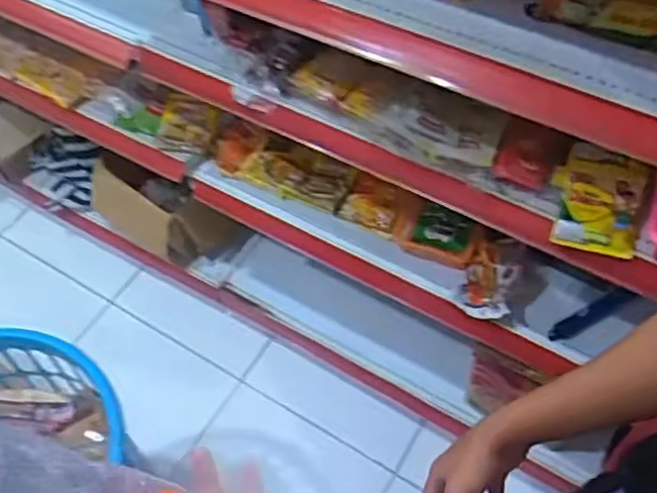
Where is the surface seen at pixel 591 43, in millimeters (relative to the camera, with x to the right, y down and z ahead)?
(257, -197, 652)

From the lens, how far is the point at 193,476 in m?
1.458

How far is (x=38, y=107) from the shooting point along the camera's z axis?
1.438 metres

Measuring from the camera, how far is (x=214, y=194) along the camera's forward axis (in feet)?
4.199

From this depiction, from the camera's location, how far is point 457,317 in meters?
1.096

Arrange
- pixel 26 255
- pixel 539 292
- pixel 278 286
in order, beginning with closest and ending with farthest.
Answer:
pixel 539 292, pixel 278 286, pixel 26 255

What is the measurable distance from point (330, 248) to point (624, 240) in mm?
536

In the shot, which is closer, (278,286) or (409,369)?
(409,369)

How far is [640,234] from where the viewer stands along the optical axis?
767 mm

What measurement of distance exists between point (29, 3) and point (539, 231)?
2.956 ft

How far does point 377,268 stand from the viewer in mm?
1151

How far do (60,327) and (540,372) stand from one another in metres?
1.131

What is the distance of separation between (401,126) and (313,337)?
0.775 m

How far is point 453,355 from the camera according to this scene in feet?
4.523

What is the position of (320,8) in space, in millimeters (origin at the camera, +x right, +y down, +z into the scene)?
(-9, -260, 748)

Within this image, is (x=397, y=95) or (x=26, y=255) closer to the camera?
(x=397, y=95)

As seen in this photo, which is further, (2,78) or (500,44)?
(2,78)

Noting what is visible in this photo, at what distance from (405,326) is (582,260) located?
702mm

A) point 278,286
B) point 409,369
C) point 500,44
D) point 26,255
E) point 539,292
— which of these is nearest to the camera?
point 500,44

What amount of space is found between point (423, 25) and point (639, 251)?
1.149 feet

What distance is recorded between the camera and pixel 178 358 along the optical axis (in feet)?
5.242

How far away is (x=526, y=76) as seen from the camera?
657 millimetres

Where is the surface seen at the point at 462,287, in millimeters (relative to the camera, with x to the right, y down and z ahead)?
(216, 66, 1088)
